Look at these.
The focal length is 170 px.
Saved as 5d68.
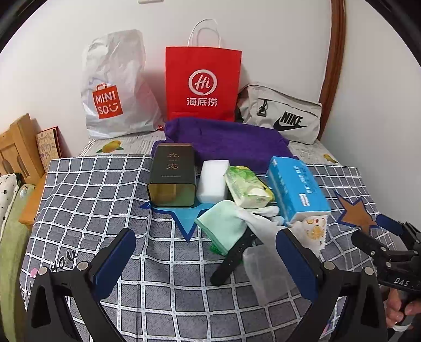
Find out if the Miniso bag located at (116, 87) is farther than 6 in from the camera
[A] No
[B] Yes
[B]
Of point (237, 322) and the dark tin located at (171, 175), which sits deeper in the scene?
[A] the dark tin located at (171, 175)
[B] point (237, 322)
[A]
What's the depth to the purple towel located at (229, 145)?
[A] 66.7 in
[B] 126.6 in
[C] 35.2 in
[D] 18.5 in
[D]
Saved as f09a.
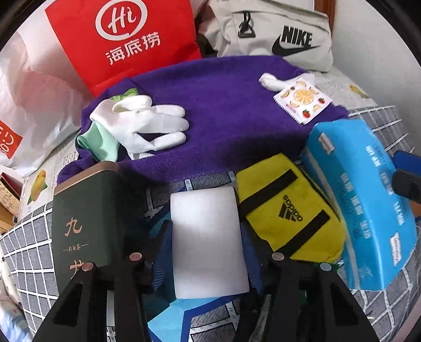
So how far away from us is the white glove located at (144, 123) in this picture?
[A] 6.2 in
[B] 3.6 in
[A]
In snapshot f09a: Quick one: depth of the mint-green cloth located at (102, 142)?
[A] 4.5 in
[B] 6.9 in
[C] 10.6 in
[B]
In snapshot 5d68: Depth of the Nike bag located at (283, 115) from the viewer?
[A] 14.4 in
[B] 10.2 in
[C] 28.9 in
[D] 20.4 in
[D]
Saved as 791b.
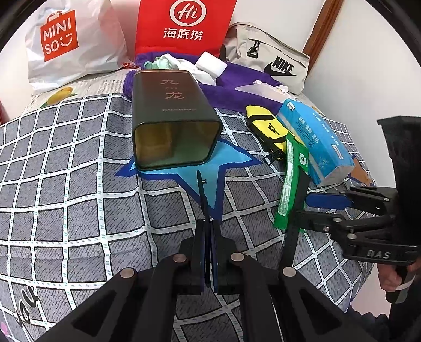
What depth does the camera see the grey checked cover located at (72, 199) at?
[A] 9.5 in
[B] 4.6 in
[B]
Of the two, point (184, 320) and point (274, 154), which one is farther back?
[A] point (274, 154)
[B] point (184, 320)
[A]
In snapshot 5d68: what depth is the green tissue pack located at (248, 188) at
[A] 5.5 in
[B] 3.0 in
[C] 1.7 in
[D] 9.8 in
[D]
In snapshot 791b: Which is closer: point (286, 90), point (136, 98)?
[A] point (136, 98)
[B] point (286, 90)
[A]
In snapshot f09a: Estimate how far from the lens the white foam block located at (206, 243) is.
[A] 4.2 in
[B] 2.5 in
[A]
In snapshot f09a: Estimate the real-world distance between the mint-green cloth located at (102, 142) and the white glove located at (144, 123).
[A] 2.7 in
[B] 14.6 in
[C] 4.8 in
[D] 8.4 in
[A]
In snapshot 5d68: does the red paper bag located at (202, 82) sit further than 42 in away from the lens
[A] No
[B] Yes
[A]
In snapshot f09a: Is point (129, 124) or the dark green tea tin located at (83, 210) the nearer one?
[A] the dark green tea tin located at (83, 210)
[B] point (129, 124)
[A]
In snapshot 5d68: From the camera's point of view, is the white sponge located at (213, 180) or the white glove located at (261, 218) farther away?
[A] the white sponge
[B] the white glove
[A]
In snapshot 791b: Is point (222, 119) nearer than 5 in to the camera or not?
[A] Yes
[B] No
[B]
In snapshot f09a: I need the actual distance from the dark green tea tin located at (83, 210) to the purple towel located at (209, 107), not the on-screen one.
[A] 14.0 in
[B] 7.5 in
[B]
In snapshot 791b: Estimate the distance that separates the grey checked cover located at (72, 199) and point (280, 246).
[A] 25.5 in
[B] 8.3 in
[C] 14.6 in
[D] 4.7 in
[B]
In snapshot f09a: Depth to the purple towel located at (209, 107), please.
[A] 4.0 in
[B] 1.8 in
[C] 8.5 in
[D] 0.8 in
[C]
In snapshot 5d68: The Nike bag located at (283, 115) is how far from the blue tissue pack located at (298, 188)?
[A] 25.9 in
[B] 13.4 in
[B]
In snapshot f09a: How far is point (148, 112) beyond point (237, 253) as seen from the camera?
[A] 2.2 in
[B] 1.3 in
[A]
